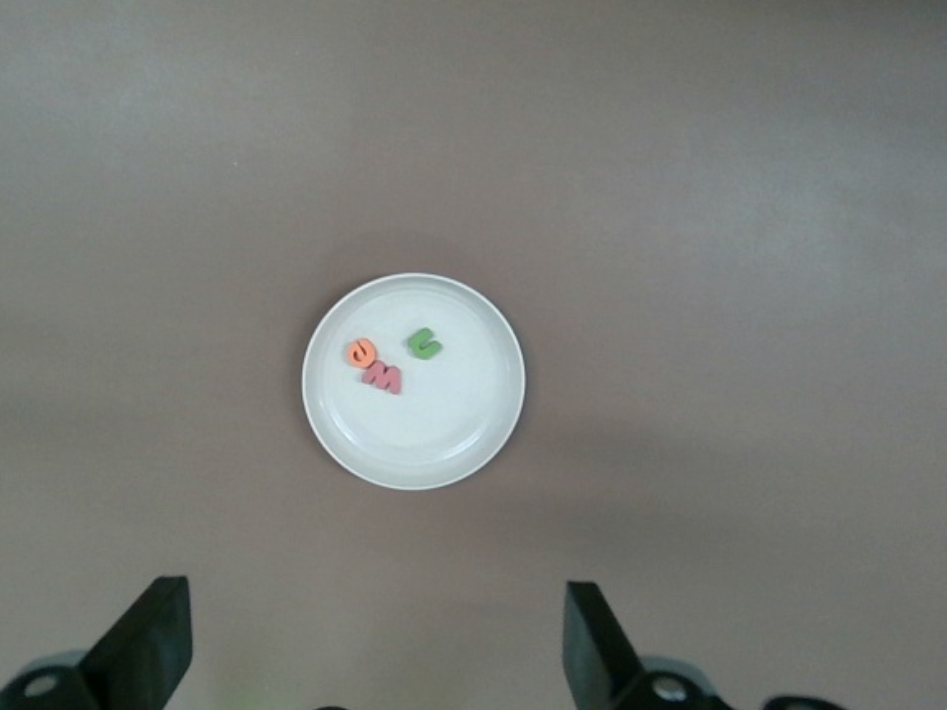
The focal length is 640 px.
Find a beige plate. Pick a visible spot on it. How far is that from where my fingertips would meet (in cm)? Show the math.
Where the fingertips would meet: pixel (383, 595), depth ≈ 16.4 cm
Beige plate: pixel (438, 437), depth ≈ 59.8 cm
Ahead = object depth − fingertip depth = 59.8 − 16.4 = 43.4 cm
Right of the fingertips ≈ 2.3 cm
Down from the fingertips ≈ 0.9 cm
Straight-line distance = √(ahead² + right² + down²) = √(43.4² + 2.3² + 0.9²) = 43.5 cm
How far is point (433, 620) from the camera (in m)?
0.641
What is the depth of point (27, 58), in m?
0.521
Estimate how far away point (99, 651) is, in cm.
11.6
